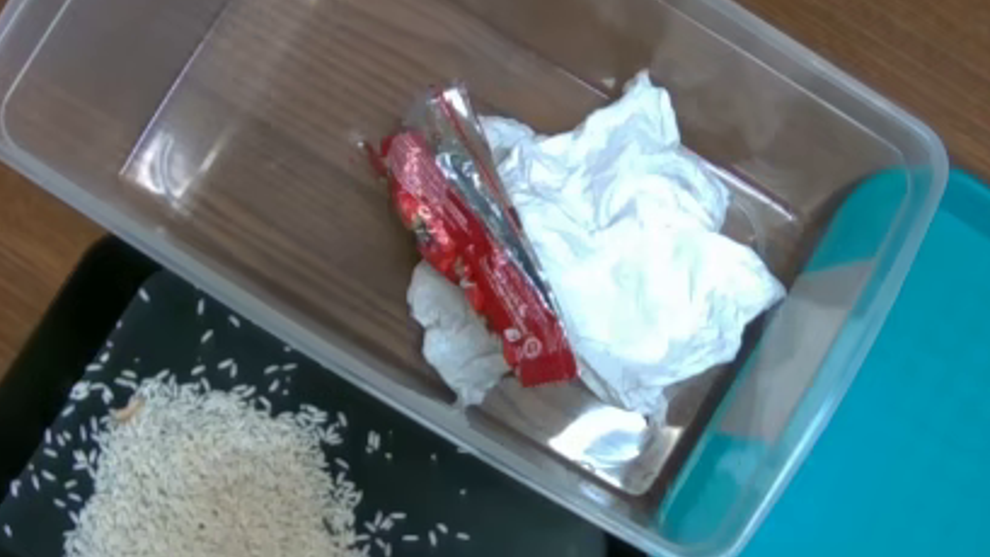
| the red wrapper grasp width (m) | 0.041 |
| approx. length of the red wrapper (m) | 0.125 |
